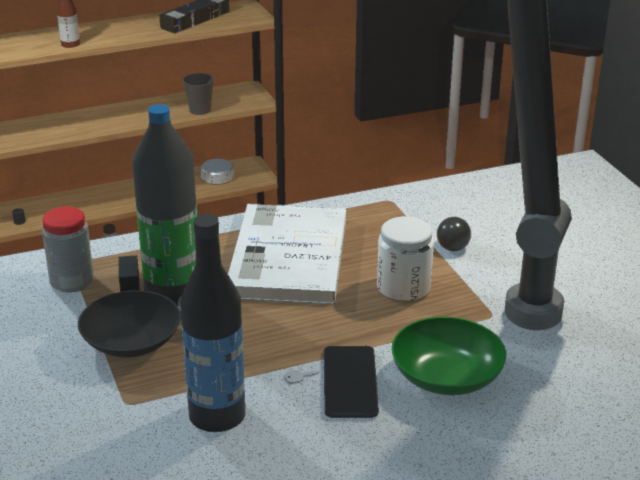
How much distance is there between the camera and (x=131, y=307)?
1.71 metres

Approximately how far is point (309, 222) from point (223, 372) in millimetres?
504

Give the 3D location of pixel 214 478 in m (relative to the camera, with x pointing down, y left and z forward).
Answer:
(0.297, 0.131, 1.435)

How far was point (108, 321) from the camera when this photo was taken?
1.70 m

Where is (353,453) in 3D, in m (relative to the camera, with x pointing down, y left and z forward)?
(0.273, -0.043, 1.475)

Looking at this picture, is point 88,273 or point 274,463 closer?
point 274,463

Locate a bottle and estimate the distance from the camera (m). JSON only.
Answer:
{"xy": [212, 336], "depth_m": 1.425}

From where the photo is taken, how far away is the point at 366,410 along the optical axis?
153.3cm

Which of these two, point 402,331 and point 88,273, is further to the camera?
point 88,273

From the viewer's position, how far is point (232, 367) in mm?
1464

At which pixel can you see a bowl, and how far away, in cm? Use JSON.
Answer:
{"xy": [129, 323], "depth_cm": 170.3}

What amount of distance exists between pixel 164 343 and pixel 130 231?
1629 millimetres

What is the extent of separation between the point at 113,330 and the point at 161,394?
16.5 cm

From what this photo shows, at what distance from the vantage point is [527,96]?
1.53 metres

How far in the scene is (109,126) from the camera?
9.056ft

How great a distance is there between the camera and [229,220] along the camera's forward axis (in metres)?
1.96

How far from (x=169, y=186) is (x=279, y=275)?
245mm

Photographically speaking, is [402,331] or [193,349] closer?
[193,349]

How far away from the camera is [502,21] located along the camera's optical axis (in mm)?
3324
